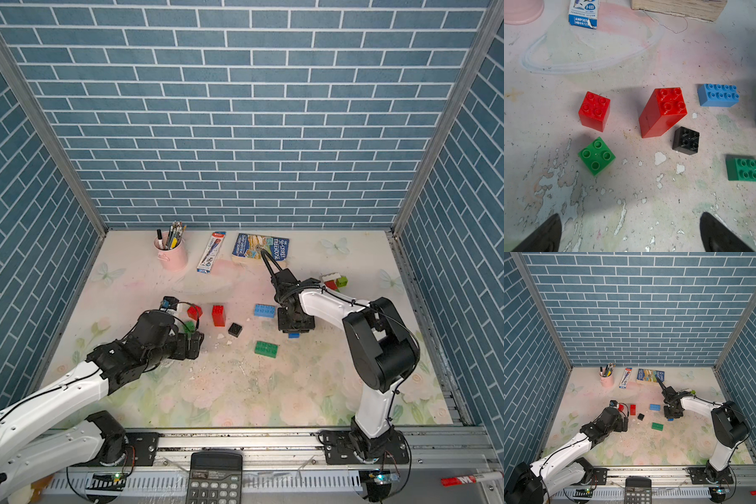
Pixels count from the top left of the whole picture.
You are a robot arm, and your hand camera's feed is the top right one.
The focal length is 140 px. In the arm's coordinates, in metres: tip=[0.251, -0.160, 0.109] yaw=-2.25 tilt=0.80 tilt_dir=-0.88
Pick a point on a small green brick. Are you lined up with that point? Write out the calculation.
Small green brick: at (596, 155)
Going straight down, the gripper lands at: (615, 199)
Offset right in the picture: about -0.026 m
Offset up in the picture: about 0.047 m
Picture right, in the arm's axes = (cos(yaw), sin(yaw)) = (cos(-2.25), sin(-2.25)) = (-0.628, -0.778)
Picture up, in the arm's axes = (-sin(yaw), cos(yaw)) = (0.778, -0.628)
Move = offset right * picture right + offset up * picture up = -0.026 * (-0.628, -0.778) + 0.047 * (0.778, -0.628) = (0.053, -0.009) m
Target = tip + move = (0.251, -0.160) + (0.053, -0.009) = (0.304, -0.169) m
Length of the move = sqrt(0.053^2 + (-0.009)^2) = 0.054 m
Lined up (within 0.02 m)? 0.054 >= 0.02, so no
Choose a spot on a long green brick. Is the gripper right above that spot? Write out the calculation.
Long green brick: at (749, 170)
Going straight down, the gripper lands at: (615, 199)
Offset right in the picture: about 0.204 m
Offset up in the picture: about 0.037 m
Picture right, in the arm's axes = (cos(yaw), sin(yaw)) = (cos(-2.25), sin(-2.25)) = (-0.628, -0.778)
Picture up, in the arm's axes = (-sin(yaw), cos(yaw)) = (0.778, -0.628)
Move = offset right * picture right + offset up * picture up = 0.204 * (-0.628, -0.778) + 0.037 * (0.778, -0.628) = (-0.099, -0.182) m
Target = tip + move = (0.251, -0.160) + (-0.099, -0.182) = (0.152, -0.342) m
Length of the move = sqrt((-0.099)^2 + (-0.182)^2) = 0.207 m
Lined up (within 0.02 m)? 0.207 >= 0.02, so no
